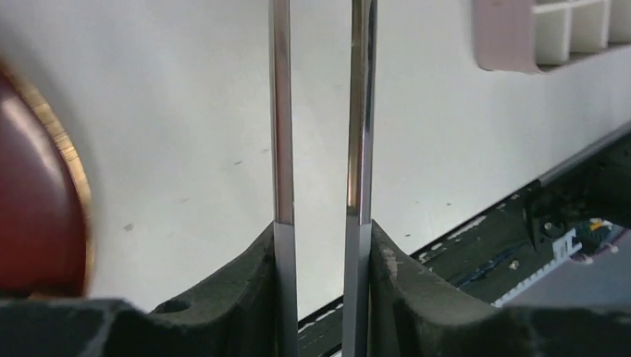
What's the camera's distance to the surface at (391, 168)?
a: 0.185m b: 0.103m c: 0.332m d: 0.597m
c
distance from camera to the surface at (470, 350)?
a: 0.114m b: 0.070m c: 0.043m d: 0.186m
c
What's the 3D distance the surface at (470, 350) to the surface at (391, 168)?
a: 0.077m b: 0.294m c: 0.151m
b
Is the surface at (571, 42) set back farther from the camera than the surface at (408, 354)?
a: Yes b: No
a
Measure how much further back the surface at (335, 228) is relative to the surface at (112, 139).
a: 0.039m b: 0.183m c: 0.397m d: 0.084m
d
Tell me the distance from the camera to the surface at (214, 99).
a: 0.167m b: 0.406m c: 0.261m
c
